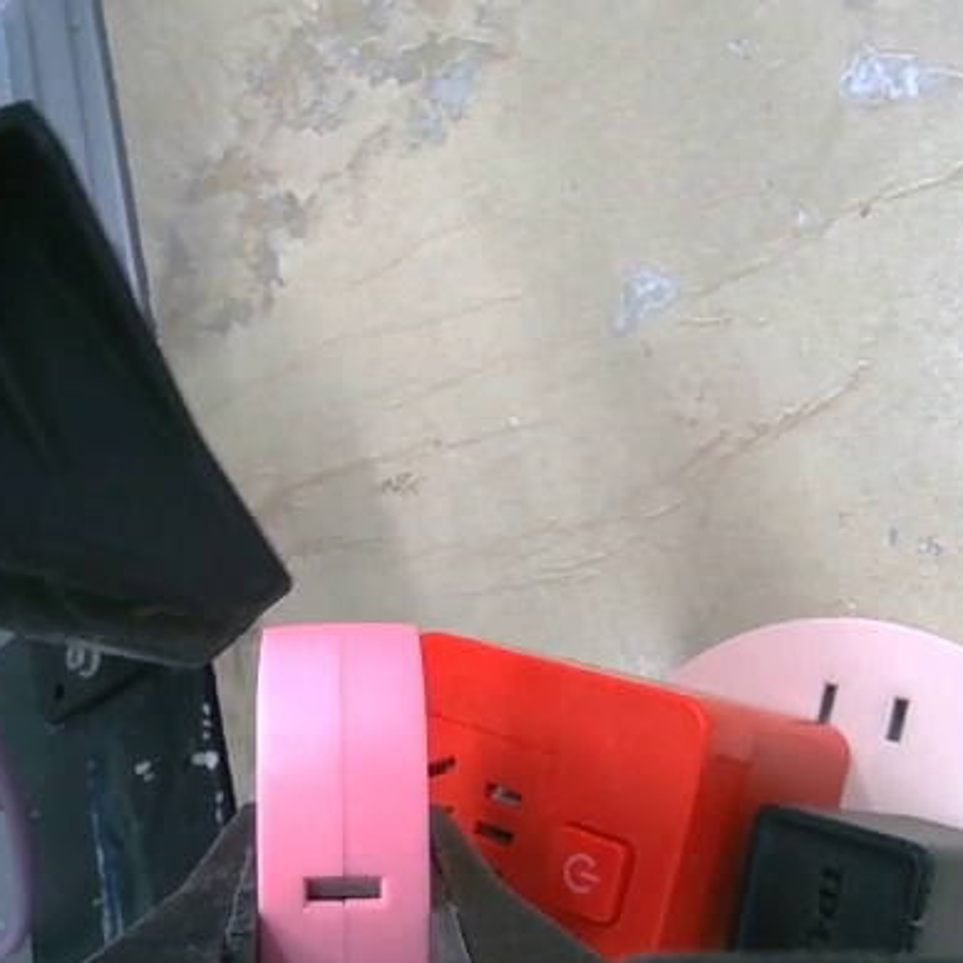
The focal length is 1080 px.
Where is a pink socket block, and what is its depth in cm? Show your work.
Pixel: (338, 688)
Edges: (258, 909), (426, 907)
Span in the image = sqrt((426 - 258)**2 + (909 - 907)**2) = 168 px
Physical span ~ 1.5 cm
Distance from the camera = focal length * physical span / span in the image = 1080 * 1.5 / 168 = 9.6 cm
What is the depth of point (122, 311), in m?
0.159
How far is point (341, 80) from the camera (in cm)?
37.1
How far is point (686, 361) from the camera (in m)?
0.264
